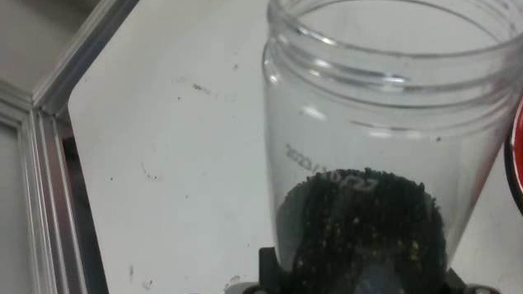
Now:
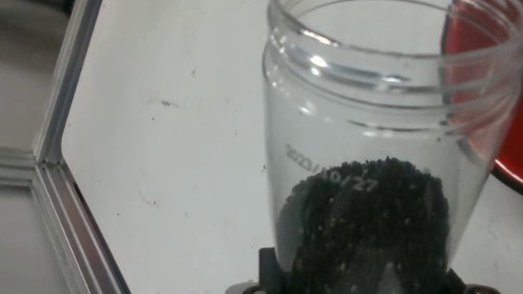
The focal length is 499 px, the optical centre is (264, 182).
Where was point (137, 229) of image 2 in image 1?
[128, 198]
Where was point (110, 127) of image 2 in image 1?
[129, 94]
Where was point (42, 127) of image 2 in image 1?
[51, 74]
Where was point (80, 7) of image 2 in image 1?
out of view
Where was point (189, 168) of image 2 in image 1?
[203, 155]
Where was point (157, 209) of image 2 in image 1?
[156, 185]
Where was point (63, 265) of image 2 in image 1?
[30, 213]
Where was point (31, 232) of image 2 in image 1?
[7, 172]
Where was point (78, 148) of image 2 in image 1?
[87, 104]
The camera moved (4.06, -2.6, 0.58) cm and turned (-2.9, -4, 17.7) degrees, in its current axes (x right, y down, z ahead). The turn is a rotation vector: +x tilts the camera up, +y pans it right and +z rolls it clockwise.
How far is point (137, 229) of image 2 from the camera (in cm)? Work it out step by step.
Same point in image 1: (128, 198)
Lens distortion: small
Corrected for the turn = (128, 198) rotated by (2.9, 4, -17.7) degrees = (172, 208)
Parallax in x = 172 - 137 = 35 px
Pixels from centre = 172 - 264 = -92 px
Depth = (focal length * move right - pixels from centre * move ahead) / parallax = (499 * 4.06 - (-92) * 0.58) / 35 = (2025.94 - (-53.36)) / 35 = 2079.3 / 35 = 59.4 cm
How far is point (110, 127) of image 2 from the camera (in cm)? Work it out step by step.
Same point in image 1: (129, 94)
Lens distortion: small
Corrected for the turn = (129, 94) rotated by (2.9, 4, -17.7) degrees = (140, 110)
Parallax in x = 140 - 110 = 30 px
Pixels from centre = 140 - 264 = -124 px
Depth = (focal length * move right - pixels from centre * move ahead) / parallax = (499 * 4.06 - (-124) * 0.58) / 30 = (2025.94 - (-71.92)) / 30 = 2097.86 / 30 = 69.9 cm
